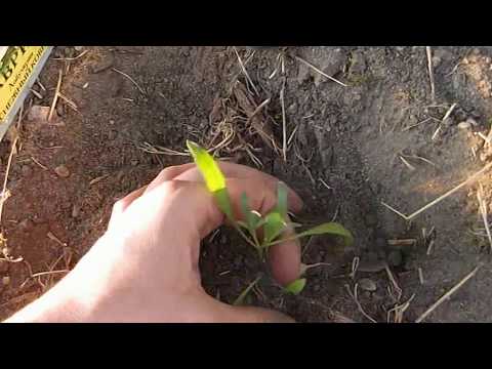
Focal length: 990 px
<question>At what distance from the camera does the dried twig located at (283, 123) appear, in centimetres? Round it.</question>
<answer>about 64cm</answer>
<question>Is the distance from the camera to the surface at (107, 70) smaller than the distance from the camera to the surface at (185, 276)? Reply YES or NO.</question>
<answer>NO</answer>
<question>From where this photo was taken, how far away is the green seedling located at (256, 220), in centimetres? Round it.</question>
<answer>about 57cm</answer>
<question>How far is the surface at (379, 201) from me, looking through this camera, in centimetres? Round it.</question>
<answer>about 61cm</answer>
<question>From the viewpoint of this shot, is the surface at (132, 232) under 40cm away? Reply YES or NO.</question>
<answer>NO</answer>
